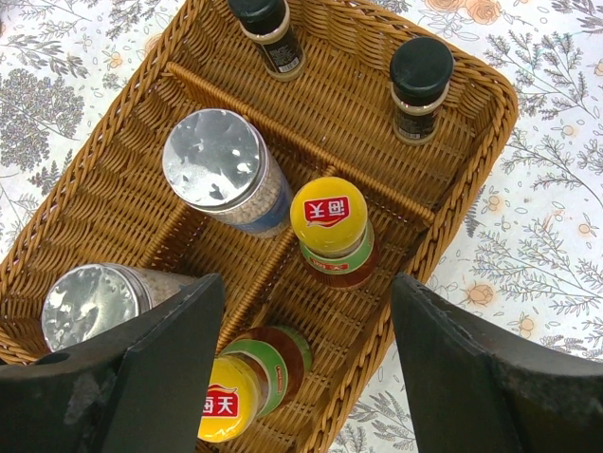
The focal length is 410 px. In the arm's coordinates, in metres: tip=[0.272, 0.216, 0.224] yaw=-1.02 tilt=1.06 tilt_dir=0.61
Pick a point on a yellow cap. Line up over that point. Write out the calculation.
Yellow cap: pixel (329, 206)
Going straight down, the gripper lands at: (328, 290)
Offset right in the picture: about 0.008 m
Offset up in the picture: about 0.032 m
Picture right, in the arm's axes = (cos(yaw), sin(yaw)) = (cos(-1.02), sin(-1.02)) = (0.523, -0.852)
Picture up, in the arm's axes = (-sin(yaw), cos(yaw)) = (0.852, 0.523)
Move = offset right * picture right + offset up * picture up = 0.008 * (0.523, -0.852) + 0.032 * (0.852, 0.523) = (0.031, 0.010) m
Target = tip + move = (0.272, 0.216) + (0.031, 0.010) = (0.303, 0.226) m
Length of the move = sqrt(0.031^2 + 0.010^2) = 0.033 m
Lined up to begin with (within 0.02 m)? 0.033 >= 0.02, so no
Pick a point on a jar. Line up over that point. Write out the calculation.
Jar: pixel (224, 175)
Going straight down, the gripper lands at: (328, 290)
Offset right in the picture: about -0.052 m
Offset up in the picture: about 0.061 m
Picture right, in the arm's axes = (cos(yaw), sin(yaw)) = (cos(-1.02), sin(-1.02)) = (0.523, -0.852)
Picture up, in the arm's axes = (-sin(yaw), cos(yaw)) = (0.852, 0.523)
Move = offset right * picture right + offset up * picture up = -0.052 * (0.523, -0.852) + 0.061 * (0.852, 0.523) = (0.025, 0.076) m
Target = tip + move = (0.272, 0.216) + (0.025, 0.076) = (0.297, 0.292) m
Length of the move = sqrt(0.025^2 + 0.076^2) = 0.080 m
Lined up to begin with (within 0.02 m)? 0.080 >= 0.02, so no
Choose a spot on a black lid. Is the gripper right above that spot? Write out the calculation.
Black lid: pixel (422, 63)
Going straight down, the gripper lands at: (328, 290)
Offset right in the picture: about 0.065 m
Offset up in the picture: about 0.146 m
Picture right, in the arm's axes = (cos(yaw), sin(yaw)) = (cos(-1.02), sin(-1.02)) = (0.523, -0.852)
Picture up, in the arm's axes = (-sin(yaw), cos(yaw)) = (0.852, 0.523)
Move = offset right * picture right + offset up * picture up = 0.065 * (0.523, -0.852) + 0.146 * (0.852, 0.523) = (0.158, 0.021) m
Target = tip + move = (0.272, 0.216) + (0.158, 0.021) = (0.430, 0.237) m
Length of the move = sqrt(0.158^2 + 0.021^2) = 0.159 m
Lined up (within 0.02 m)? 0.159 >= 0.02, so no
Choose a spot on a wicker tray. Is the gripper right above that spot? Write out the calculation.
Wicker tray: pixel (112, 216)
Going straight down, the gripper lands at: (328, 290)
Offset right in the picture: about -0.209 m
Offset up in the picture: about 0.074 m
Picture right, in the arm's axes = (cos(yaw), sin(yaw)) = (cos(-1.02), sin(-1.02)) = (0.523, -0.852)
Picture up, in the arm's axes = (-sin(yaw), cos(yaw)) = (0.852, 0.523)
Move = offset right * picture right + offset up * picture up = -0.209 * (0.523, -0.852) + 0.074 * (0.852, 0.523) = (-0.046, 0.217) m
Target = tip + move = (0.272, 0.216) + (-0.046, 0.217) = (0.226, 0.433) m
Length of the move = sqrt((-0.046)^2 + 0.217^2) = 0.222 m
Lined up (within 0.02 m)? 0.222 >= 0.02, so no
